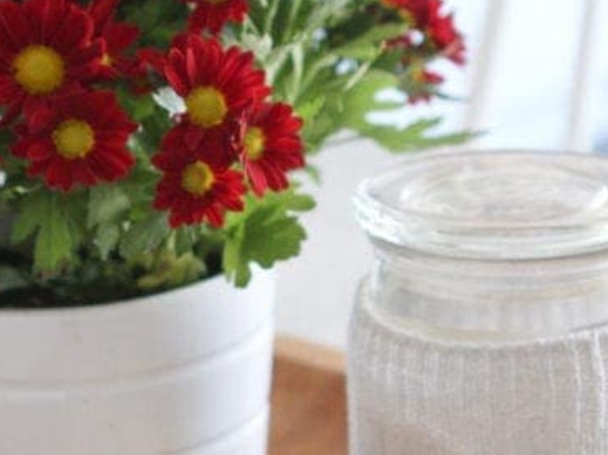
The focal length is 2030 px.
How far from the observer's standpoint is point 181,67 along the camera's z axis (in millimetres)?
585

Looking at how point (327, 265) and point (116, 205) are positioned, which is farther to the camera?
point (327, 265)

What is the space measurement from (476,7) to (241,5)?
2945 mm

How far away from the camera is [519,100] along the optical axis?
11.6ft

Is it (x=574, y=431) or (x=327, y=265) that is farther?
(x=327, y=265)

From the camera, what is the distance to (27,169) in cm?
60

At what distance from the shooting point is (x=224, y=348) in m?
0.71

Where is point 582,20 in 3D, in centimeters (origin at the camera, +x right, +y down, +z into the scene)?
(19, -14, 136)

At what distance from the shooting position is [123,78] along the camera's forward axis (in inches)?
23.9

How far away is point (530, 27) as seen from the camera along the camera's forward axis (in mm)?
3513

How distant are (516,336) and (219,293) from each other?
0.41 ft

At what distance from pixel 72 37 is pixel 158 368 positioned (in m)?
0.15

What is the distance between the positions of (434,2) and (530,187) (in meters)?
0.09

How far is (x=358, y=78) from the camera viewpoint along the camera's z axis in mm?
677

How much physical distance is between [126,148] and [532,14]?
2.98 metres

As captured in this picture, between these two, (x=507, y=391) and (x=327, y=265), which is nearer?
(x=507, y=391)

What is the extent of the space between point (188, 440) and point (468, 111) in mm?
658

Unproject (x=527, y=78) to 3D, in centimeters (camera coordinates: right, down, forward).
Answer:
(39, -26, 355)

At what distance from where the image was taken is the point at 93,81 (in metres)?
0.60

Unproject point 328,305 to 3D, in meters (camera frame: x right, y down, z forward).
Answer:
(0.01, 0.04, 1.04)

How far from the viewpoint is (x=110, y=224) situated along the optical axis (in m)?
0.62
